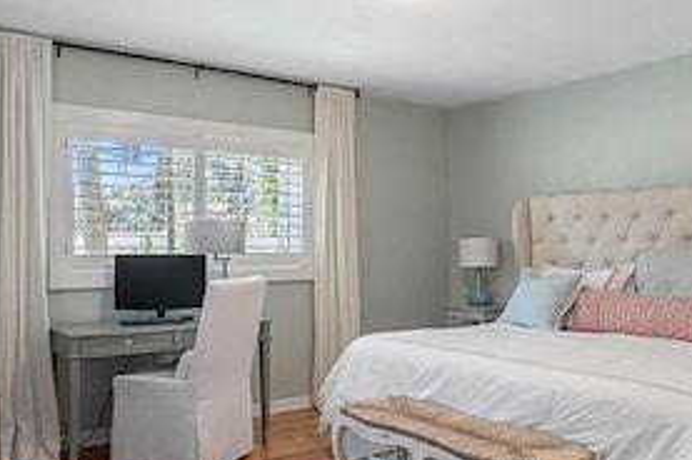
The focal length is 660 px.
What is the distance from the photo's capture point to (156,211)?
4.29 meters

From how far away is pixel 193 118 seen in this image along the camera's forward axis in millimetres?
4459

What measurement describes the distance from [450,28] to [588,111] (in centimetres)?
171

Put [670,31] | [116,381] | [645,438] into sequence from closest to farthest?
[645,438]
[116,381]
[670,31]

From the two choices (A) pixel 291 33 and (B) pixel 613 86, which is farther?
(B) pixel 613 86

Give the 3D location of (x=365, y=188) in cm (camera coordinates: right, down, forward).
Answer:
(12, -33, 553)

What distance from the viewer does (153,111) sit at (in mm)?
4265

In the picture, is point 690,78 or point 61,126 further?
point 690,78

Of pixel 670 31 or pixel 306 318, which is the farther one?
pixel 306 318

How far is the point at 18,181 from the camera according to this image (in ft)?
11.9

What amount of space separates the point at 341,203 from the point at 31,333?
251cm

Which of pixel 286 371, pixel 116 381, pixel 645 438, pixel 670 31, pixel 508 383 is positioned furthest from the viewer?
pixel 286 371

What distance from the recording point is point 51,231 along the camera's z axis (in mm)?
3819

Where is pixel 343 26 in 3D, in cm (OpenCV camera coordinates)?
(-5, -115, 382)

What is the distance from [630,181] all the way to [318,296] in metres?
2.32

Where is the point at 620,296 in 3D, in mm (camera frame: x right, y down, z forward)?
(1548, 393, 4109)

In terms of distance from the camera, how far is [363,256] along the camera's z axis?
551cm

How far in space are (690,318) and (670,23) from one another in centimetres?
163

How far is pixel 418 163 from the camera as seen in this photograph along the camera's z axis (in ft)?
19.5

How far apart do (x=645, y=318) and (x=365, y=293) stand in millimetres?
2195

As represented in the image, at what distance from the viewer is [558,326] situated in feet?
14.0

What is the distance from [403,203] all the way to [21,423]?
351 cm

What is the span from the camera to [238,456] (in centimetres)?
370
